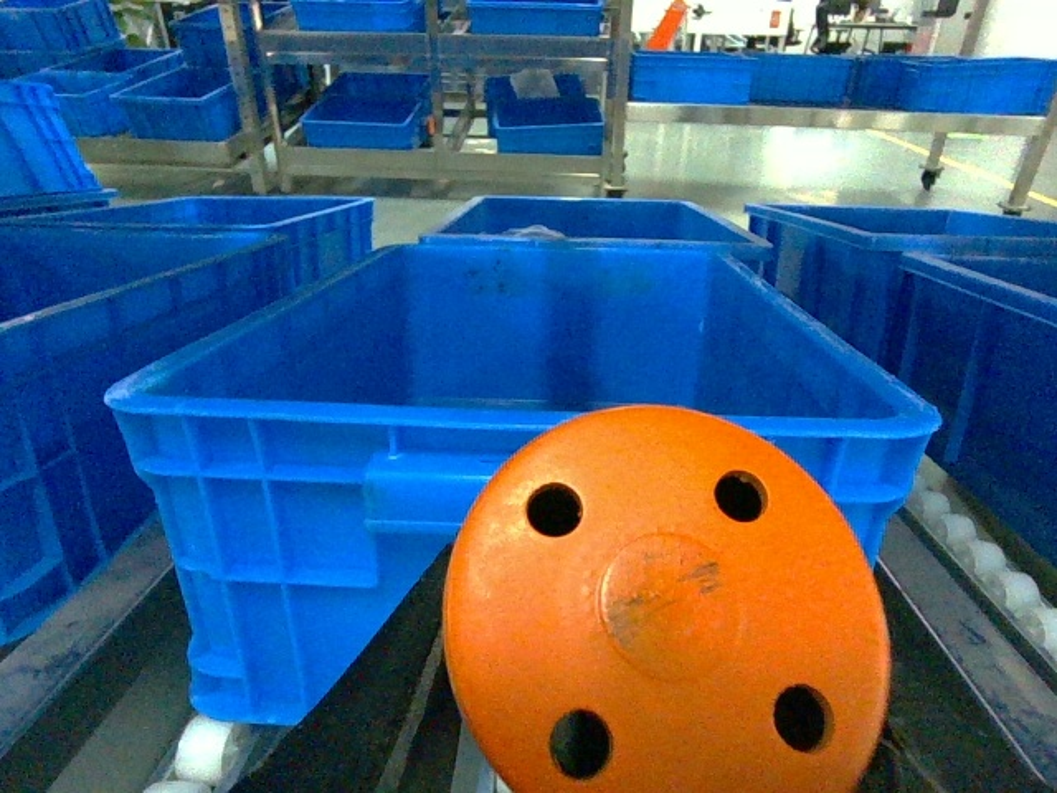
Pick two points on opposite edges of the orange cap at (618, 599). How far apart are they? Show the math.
Actual size ≈ 4.3 cm
Opposite edges: (445, 599), (879, 599)
Size in pixels = 879 − 445 = 434 px
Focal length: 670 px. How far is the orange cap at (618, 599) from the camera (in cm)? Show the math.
Depth = focal length × actual size ÷ size in pixels = 670 × 4.3 ÷ 434 = 6.6 cm
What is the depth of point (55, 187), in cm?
97.9
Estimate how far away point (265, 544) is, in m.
0.266
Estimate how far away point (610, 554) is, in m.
0.064
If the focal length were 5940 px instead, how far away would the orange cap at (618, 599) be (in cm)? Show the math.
Depth = focal length × actual size ÷ size in pixels = 5940 × 4.3 ÷ 434 = 58.9 cm
